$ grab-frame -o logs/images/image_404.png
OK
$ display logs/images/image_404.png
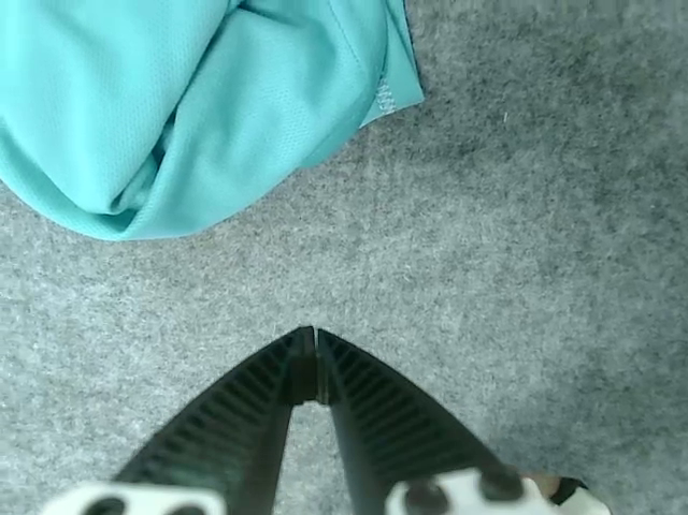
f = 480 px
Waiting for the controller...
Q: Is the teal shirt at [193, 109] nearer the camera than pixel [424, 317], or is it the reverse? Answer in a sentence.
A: The teal shirt at [193, 109] is nearer.
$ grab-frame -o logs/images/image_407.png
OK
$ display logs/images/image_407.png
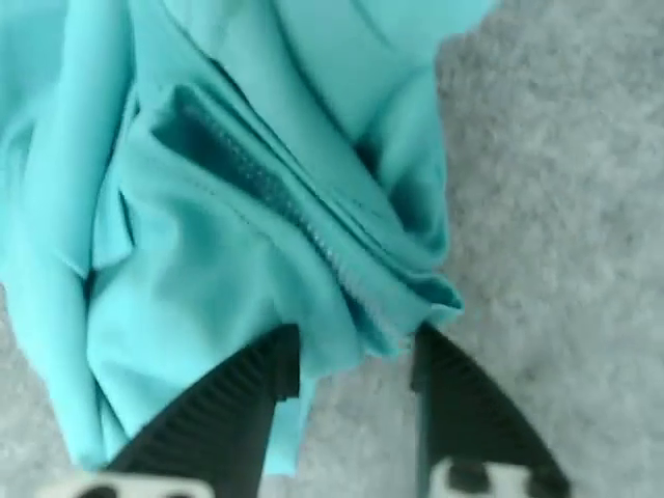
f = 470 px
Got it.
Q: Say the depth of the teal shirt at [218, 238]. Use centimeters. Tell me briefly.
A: Around 13.1 centimeters.
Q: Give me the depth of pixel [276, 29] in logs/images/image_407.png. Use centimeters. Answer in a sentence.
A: It's about 12.0 centimeters away.
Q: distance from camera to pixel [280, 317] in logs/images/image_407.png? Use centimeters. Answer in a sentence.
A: The camera is 13.2 centimeters from pixel [280, 317] in logs/images/image_407.png.
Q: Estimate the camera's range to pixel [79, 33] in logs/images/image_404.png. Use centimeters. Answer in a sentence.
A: Its depth is about 15.1 centimeters.
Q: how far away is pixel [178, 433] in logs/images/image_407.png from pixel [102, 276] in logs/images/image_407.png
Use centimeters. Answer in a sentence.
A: They're about 7.3 centimeters apart.
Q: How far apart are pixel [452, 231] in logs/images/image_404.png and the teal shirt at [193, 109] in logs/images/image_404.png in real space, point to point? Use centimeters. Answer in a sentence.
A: It comes to 11.7 centimeters.
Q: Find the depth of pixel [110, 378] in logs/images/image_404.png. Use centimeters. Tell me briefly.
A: 24.5 centimeters.
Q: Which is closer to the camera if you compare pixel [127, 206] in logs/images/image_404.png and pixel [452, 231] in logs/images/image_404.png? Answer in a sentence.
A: Pixel [127, 206] in logs/images/image_404.png is closest.
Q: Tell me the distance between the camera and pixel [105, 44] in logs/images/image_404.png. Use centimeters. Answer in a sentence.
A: That's 15.1 centimeters.
